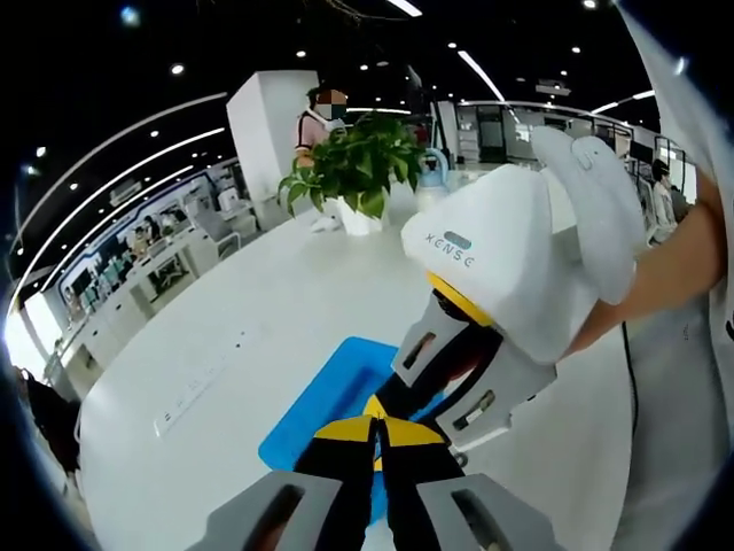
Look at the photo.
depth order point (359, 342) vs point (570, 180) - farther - Point (359, 342).
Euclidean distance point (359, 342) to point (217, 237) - 2118 millimetres.
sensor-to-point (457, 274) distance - 64 millimetres.
